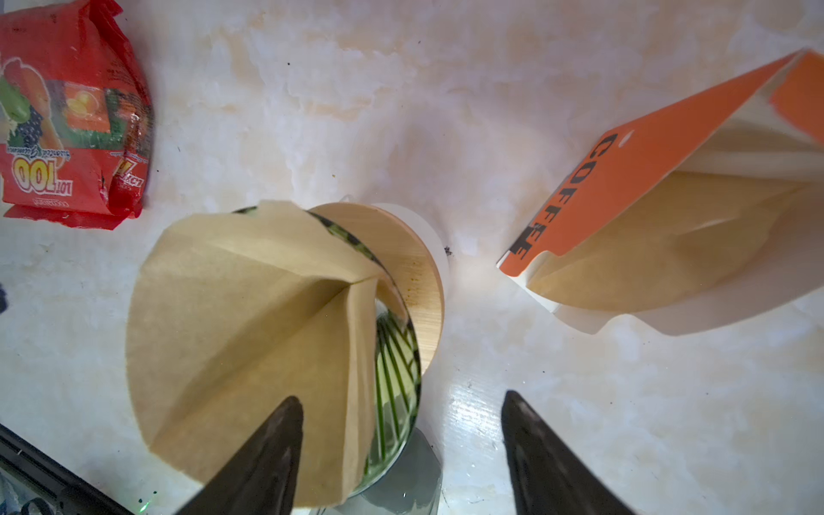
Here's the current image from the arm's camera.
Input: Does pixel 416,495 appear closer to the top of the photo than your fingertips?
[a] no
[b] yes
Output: a
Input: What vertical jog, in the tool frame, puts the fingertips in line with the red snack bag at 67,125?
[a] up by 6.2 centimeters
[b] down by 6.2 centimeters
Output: a
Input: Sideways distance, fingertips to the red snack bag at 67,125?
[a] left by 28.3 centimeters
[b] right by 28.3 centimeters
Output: a
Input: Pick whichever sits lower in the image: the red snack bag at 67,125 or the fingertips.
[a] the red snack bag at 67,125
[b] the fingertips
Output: b
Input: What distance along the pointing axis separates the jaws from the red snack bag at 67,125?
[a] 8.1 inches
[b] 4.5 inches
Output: a
